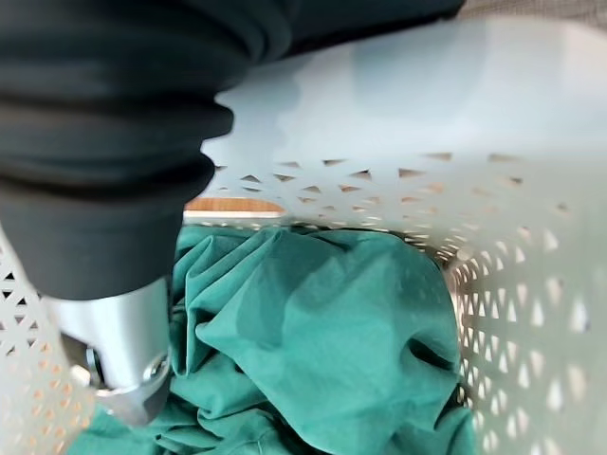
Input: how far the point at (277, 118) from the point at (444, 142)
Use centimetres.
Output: 3.5 cm
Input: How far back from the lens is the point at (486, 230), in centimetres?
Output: 10.4 cm
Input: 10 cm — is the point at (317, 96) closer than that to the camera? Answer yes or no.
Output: yes
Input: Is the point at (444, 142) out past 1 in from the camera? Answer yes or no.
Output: yes
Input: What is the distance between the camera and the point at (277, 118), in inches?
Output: 2.6 in
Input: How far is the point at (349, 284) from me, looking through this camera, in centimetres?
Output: 14.0 cm
